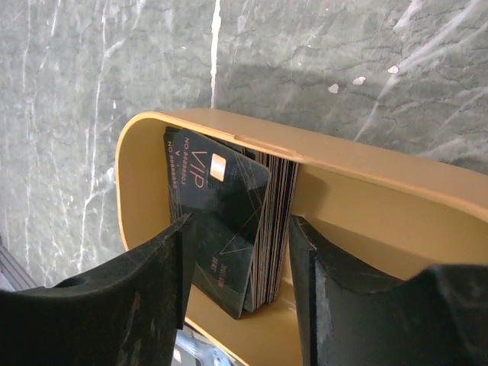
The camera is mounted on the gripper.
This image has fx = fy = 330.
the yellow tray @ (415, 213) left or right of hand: right
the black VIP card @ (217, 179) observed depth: 15.0 cm
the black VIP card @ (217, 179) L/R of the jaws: left
